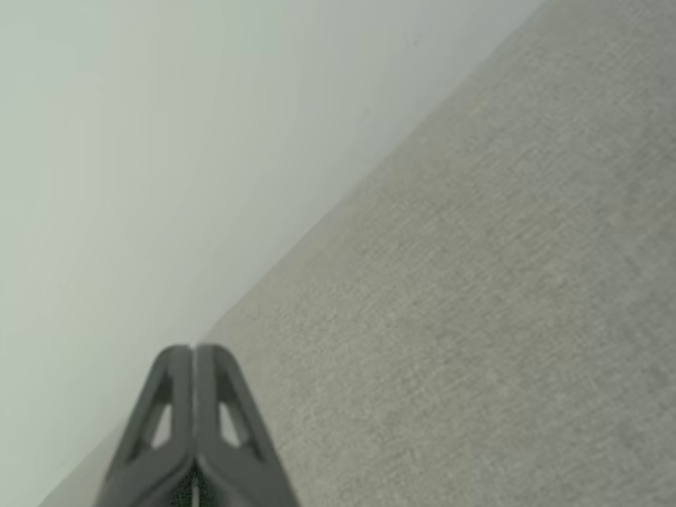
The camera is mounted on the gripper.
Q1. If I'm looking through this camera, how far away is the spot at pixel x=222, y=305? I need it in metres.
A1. 0.744 metres.

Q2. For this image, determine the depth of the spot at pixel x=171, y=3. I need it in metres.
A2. 0.572 metres.

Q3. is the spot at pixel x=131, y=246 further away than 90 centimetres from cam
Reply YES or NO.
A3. NO.

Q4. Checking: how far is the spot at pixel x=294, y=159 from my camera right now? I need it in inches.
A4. 26.0 inches.

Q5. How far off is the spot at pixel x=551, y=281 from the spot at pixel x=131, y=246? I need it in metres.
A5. 0.526 metres.

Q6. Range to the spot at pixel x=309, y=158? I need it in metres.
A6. 0.663 metres.

